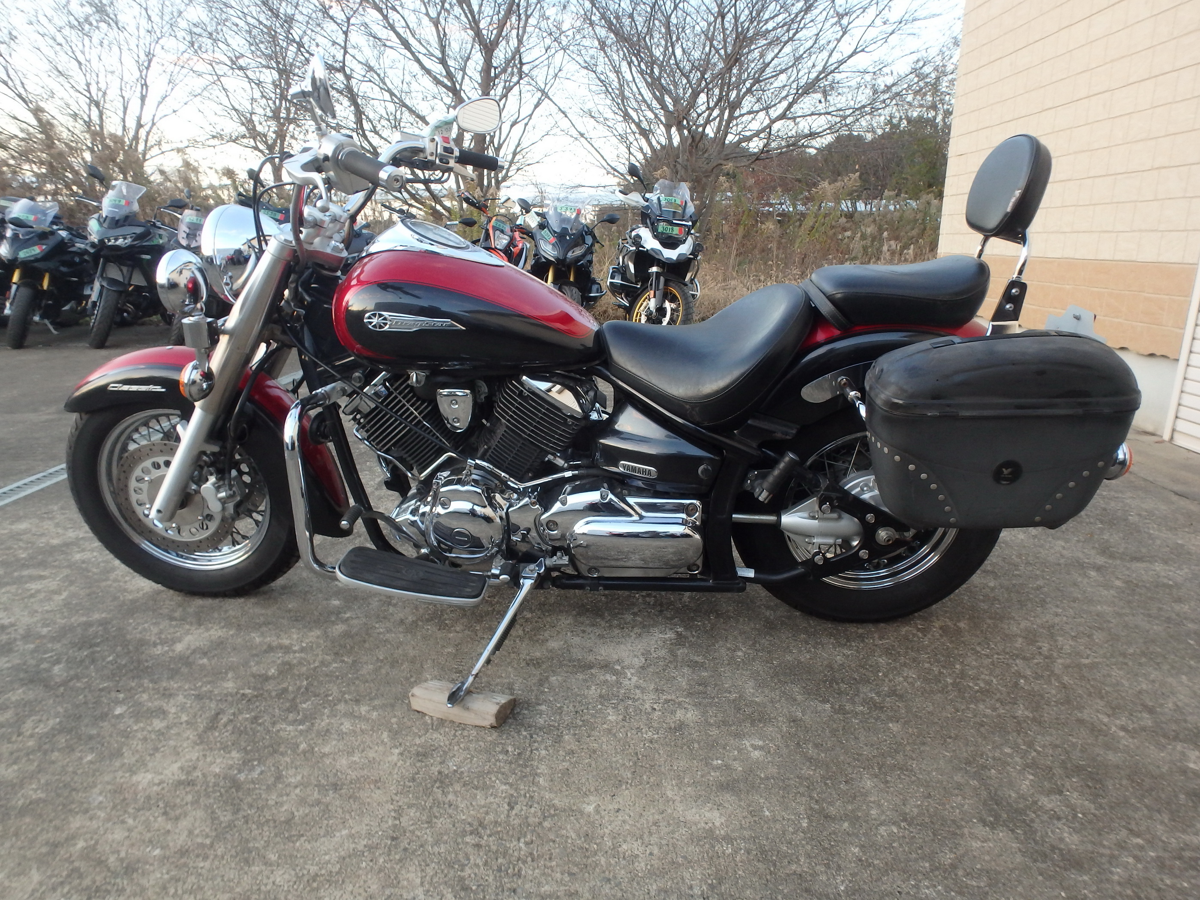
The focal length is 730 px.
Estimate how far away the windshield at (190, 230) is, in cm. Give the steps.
Endpoints: (197, 208), (189, 250)
True size ≈ 37.2 cm
Apparent size = sqrt((197 - 189)^2 + (250 - 208)^2) = 43 px
Distance from the camera = focal length * true size / apparent size = 730 * 37.2 / 43 = 631.5 cm
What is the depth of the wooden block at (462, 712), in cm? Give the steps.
Endpoints: (409, 692), (508, 715)
True size ≈ 20.5 cm
Apparent size = sqrt((508 - 409)^2 + (715 - 692)^2) = 102 px
Distance from the camera = focal length * true size / apparent size = 730 * 20.5 / 102 = 146.7 cm
